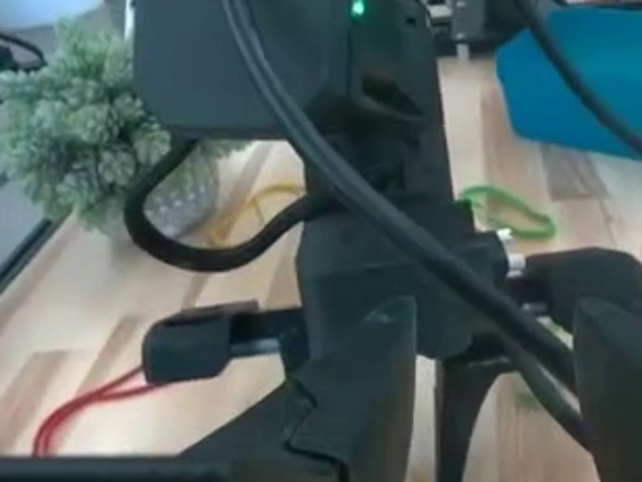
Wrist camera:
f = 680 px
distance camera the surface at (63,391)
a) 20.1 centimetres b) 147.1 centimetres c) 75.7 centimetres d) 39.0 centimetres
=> d)
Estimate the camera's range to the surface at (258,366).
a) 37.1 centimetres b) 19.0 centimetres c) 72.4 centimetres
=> a)
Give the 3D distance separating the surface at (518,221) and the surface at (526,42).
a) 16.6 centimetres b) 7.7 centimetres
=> a)
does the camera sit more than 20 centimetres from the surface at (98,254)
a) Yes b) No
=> a)
